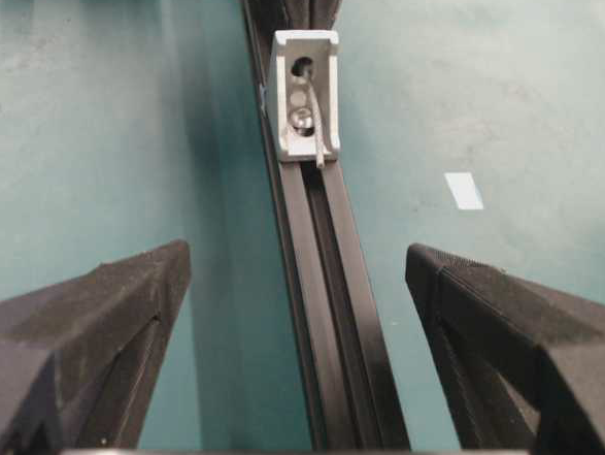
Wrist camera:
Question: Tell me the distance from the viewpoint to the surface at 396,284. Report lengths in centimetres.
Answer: 22.1 cm.

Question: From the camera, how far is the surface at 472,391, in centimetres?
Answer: 13.1 cm.

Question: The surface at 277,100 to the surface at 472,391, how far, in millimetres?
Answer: 104 mm.

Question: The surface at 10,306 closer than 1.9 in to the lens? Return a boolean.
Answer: False

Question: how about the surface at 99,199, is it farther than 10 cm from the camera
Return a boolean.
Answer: True

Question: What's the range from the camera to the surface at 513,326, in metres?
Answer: 0.102 m.

